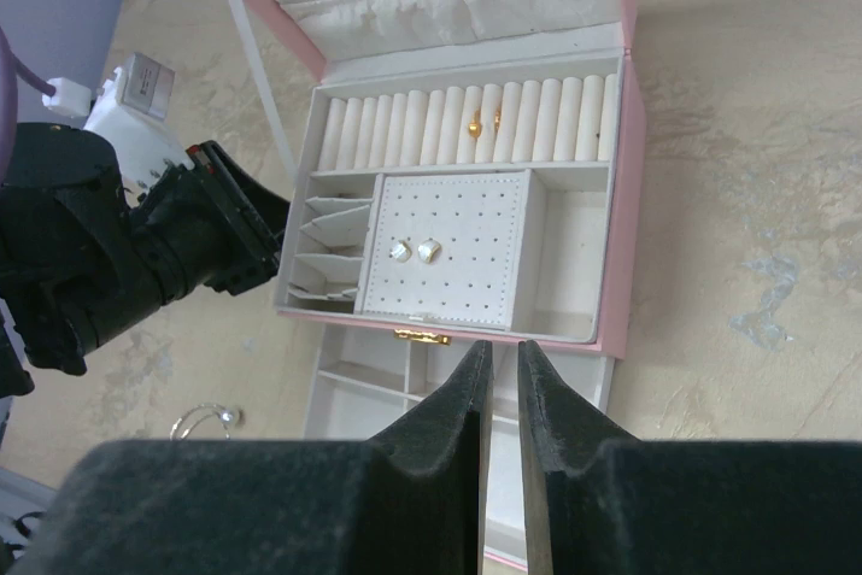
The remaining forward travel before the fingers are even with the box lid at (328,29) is 27 cm.
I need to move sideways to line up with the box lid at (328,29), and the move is 12 cm to the left.
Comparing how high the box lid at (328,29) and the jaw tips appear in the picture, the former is higher.
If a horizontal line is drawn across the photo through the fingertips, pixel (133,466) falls below it.
